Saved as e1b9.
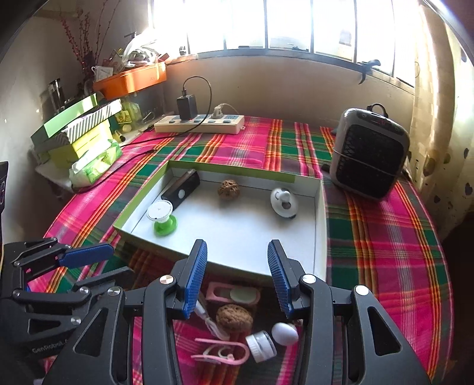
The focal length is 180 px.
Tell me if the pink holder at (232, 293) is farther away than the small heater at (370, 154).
no
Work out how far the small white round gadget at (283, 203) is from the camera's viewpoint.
approx. 0.219 meters
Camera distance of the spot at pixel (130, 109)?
approx. 0.472 meters
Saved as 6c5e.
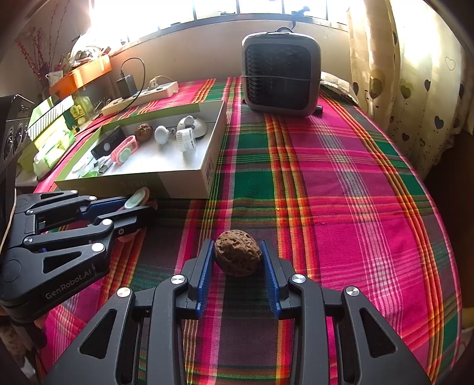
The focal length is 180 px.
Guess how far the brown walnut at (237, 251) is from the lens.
approx. 0.100 meters
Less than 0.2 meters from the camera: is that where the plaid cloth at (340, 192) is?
yes
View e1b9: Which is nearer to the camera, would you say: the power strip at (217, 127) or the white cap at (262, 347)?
the white cap
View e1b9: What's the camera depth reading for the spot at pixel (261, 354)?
approx. 0.101 meters
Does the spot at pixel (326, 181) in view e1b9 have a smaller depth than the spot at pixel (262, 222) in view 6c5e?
no
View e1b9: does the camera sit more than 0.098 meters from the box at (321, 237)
yes
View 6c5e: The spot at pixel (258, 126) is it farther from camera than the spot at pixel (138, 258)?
yes
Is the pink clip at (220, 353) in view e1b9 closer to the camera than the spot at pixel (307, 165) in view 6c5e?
yes
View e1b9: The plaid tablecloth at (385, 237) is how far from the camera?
approx. 0.189 meters
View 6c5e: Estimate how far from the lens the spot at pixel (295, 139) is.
approx. 0.209 meters
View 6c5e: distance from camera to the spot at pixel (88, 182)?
approx. 0.154 meters
